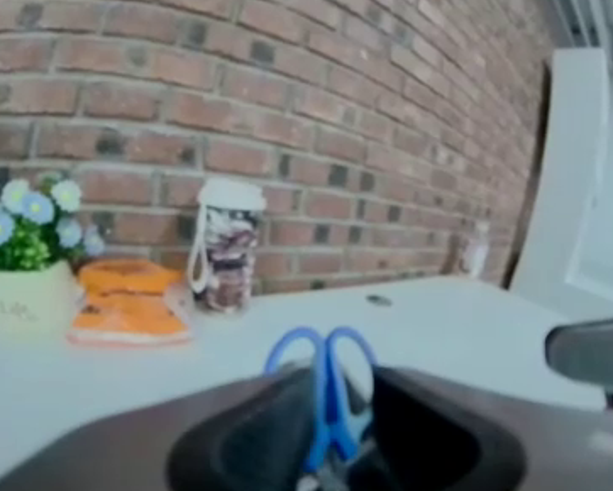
the surface at 178,77 depth (from camera):
30.7 centimeters.
distance the surface at 149,381 to the surface at 232,237:
18.4 centimeters.
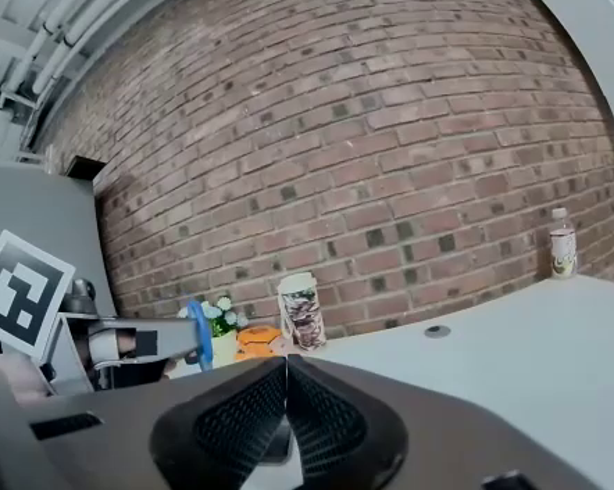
the scissors seen at 202,332 depth (from camera):
16.3 centimeters.
distance the scissors seen at 202,332 to the surface at 418,369:
35.0 centimeters.
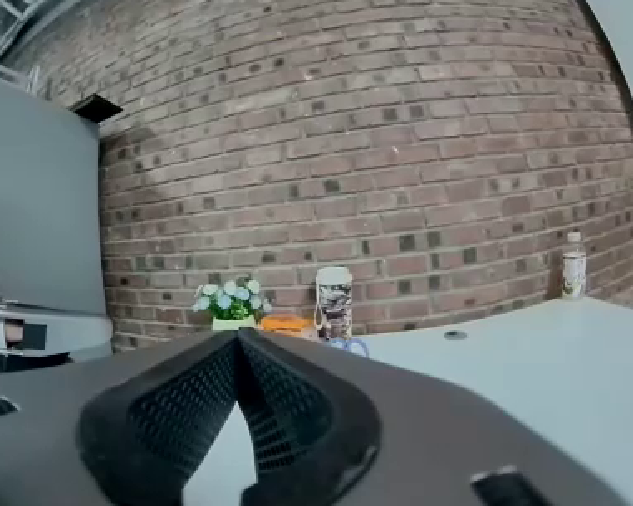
the surface at 103,184 depth (from camera):
67.2 centimeters.
distance the surface at 260,110 to the surface at 228,4:
47.9 centimeters.
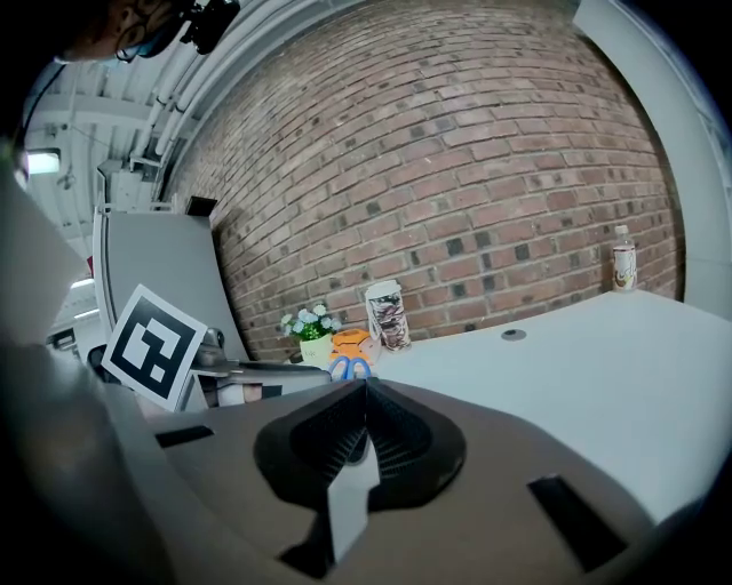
the surface at 462,249 depth (from camera):
40.7 centimeters.
distance the surface at 471,314 to the surface at 492,398:
27.1 centimeters.
